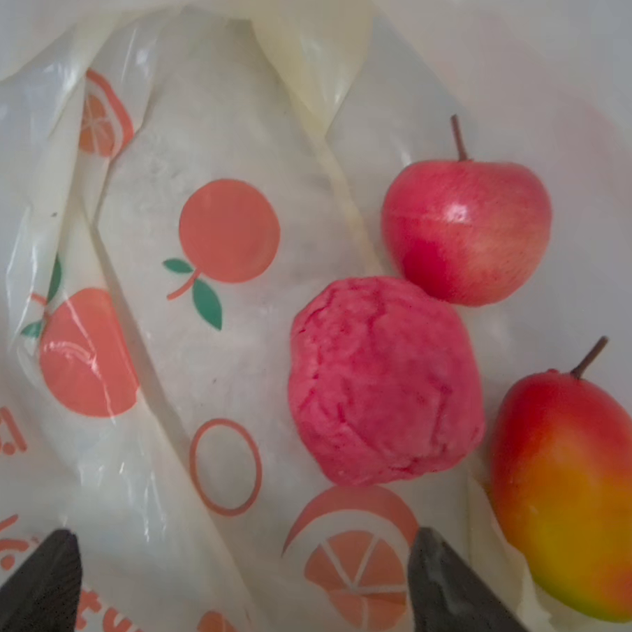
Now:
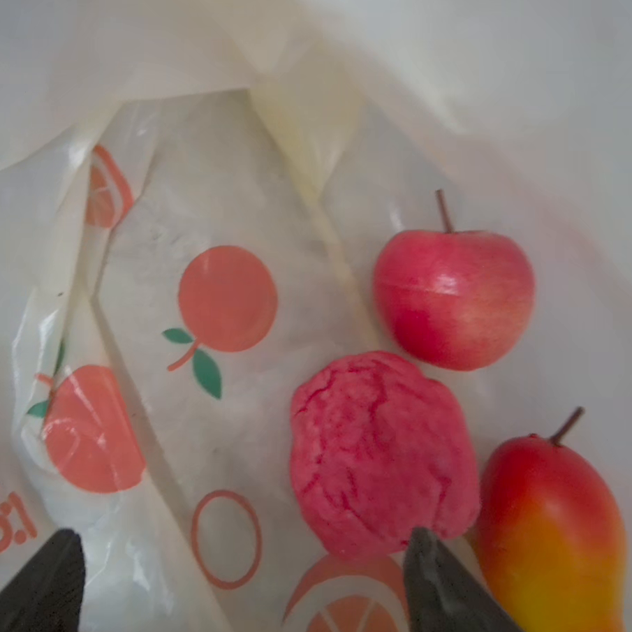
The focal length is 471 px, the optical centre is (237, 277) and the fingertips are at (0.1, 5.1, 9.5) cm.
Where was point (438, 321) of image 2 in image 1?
[448, 252]
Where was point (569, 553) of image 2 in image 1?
[590, 486]
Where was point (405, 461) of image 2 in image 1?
[403, 371]
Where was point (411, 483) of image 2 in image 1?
[409, 392]
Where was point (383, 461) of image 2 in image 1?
[380, 371]
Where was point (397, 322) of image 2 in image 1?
[405, 257]
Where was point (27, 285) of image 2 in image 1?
[20, 205]
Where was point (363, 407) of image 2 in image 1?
[361, 320]
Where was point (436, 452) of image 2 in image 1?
[435, 361]
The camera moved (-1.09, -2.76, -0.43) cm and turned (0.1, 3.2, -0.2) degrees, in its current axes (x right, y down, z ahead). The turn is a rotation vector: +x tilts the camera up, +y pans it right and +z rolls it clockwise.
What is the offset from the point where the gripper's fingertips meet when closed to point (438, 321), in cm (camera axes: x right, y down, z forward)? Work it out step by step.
Match in image 1: (448, 252)
Lens distortion: small
Without the rotation = (448, 252) rotated by (-0.1, -3.2, 0.2) degrees = (417, 254)
Shift in y = 254 − 321 = -67 px
Pixels from centre = 254 − 277 = -23 px
Depth = (focal length × move down − pixels from centre × move ahead) / shift = (471 × (-2.76) − (-23) × (-0.43)) / (-67) = (-1299.96 − 9.89) / (-67) = -1309.85 / (-67) = 19.5 cm
Right of the camera = (x − centre x) × depth / focal length = (438 − 237) × 19.5 / 471 = 8.3 cm
Down from the camera = (y − centre y) × depth / focal length = (321 − 277) × 19.5 / 471 = 1.8 cm
From the fingertips = (right, down, depth) − fingertips = (8.3, 1.8, 19.5) − (0.1, 5.1, 9.5) = (8.2, -3.3, 10.0) cm
Between the fingers? no
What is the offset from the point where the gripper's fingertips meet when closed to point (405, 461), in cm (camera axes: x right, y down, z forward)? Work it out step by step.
Match in image 1: (403, 371)
Lens distortion: small
Without the rotation = (403, 371) rotated by (-0.1, -3.2, 0.2) degrees = (374, 371)
Shift in y = 371 − 461 = -90 px
Pixels from centre = 371 − 277 = 94 px
Depth = (focal length × move down − pixels from centre × move ahead) / shift = (471 × (-2.76) − 94 × (-0.43)) / (-90) = (-1299.96 − (-40.42)) / (-90) = -1259.54 / (-90) = 14.0 cm
Right of the camera ≈ 5.0 cm
Down from the camera ≈ 5.1 cm
From the fingertips = (right, down, depth) − fingertips = (5.0, 5.1, 14.0) − (0.1, 5.1, 9.5) = (4.9, 0.0, 4.5) cm
Between the fingers? no
